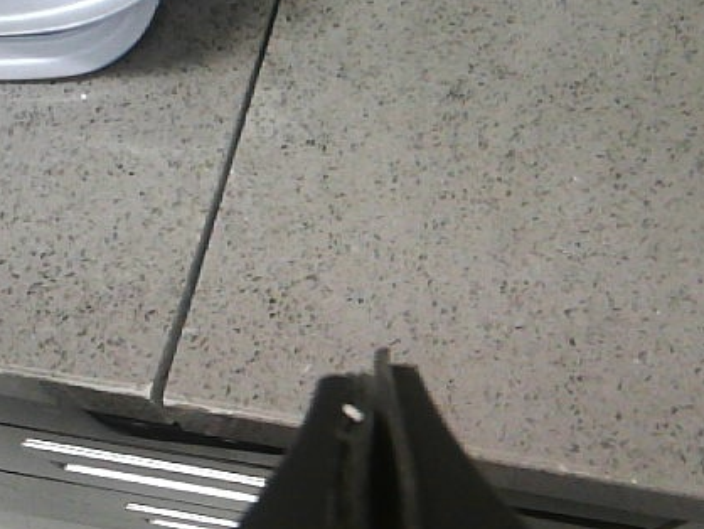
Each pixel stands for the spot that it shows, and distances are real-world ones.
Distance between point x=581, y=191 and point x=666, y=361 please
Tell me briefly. Looks like 0.070 meters.
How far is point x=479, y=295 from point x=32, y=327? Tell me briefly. Close to 0.160 meters.
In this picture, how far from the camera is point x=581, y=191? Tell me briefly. Maybe 0.316 meters.
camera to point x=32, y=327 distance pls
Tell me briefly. It's 0.300 meters away.
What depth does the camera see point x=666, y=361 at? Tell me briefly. Depth: 0.287 meters.
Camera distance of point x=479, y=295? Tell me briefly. Somewhere near 0.300 meters.
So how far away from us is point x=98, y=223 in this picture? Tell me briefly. Around 0.317 meters.
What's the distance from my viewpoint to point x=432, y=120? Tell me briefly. Maybe 0.332 meters.
